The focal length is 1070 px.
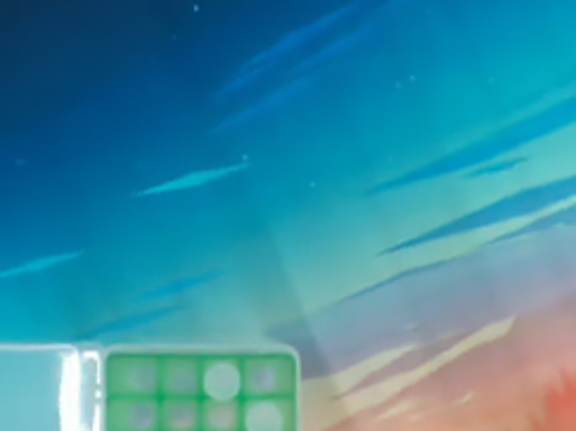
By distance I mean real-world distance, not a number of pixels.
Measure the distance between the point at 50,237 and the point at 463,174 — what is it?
9.20 inches

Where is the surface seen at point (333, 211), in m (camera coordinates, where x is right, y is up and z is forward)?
(0.025, 0.002, 0.605)

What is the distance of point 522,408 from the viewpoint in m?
0.609

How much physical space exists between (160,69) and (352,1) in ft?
0.375

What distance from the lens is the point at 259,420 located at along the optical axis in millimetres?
461

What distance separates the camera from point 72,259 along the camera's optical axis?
0.590m

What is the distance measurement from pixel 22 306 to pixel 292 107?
18.8cm

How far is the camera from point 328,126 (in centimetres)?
60.7

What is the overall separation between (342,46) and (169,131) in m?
0.108

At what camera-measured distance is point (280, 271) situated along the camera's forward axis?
60.1 cm

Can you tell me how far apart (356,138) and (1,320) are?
8.82 inches

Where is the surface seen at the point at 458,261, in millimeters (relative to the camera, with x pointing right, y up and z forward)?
(95, -26, 610)

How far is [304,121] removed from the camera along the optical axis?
0.606 m

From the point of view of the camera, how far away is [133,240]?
0.594 metres

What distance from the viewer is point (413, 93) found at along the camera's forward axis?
612 millimetres

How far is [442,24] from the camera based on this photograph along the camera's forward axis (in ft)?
2.019

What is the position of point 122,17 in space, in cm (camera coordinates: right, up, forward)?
(-9.3, 11.1, 59.9)

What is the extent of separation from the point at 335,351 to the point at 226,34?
0.188 m
